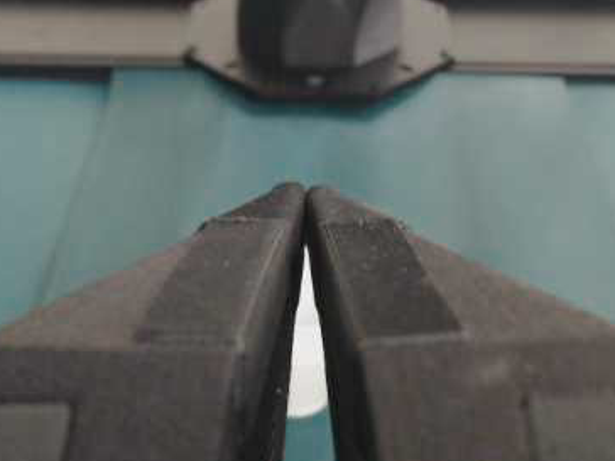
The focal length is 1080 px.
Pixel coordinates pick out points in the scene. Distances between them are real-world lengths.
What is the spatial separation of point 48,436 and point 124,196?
0.494 metres

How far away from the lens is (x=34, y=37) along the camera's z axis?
760 millimetres

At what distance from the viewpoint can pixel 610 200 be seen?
1.919ft

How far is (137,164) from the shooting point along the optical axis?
1.977 feet

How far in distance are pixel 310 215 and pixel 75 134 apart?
51.8cm

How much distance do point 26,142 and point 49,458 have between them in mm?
577

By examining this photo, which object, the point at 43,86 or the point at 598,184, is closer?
the point at 598,184

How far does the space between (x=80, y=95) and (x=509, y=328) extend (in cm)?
61.9

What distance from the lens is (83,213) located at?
22.09 inches

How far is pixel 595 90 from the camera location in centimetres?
69.9

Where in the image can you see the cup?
(304, 368)

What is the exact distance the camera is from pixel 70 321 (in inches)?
4.10

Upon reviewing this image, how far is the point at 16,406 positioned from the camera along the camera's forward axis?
0.291ft

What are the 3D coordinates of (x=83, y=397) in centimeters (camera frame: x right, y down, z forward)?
(-1.8, 1.4, 9.0)

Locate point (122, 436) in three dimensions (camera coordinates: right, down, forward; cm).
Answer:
(-1.5, 1.7, 8.9)

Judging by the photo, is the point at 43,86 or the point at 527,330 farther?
the point at 43,86

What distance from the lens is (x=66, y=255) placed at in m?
0.529
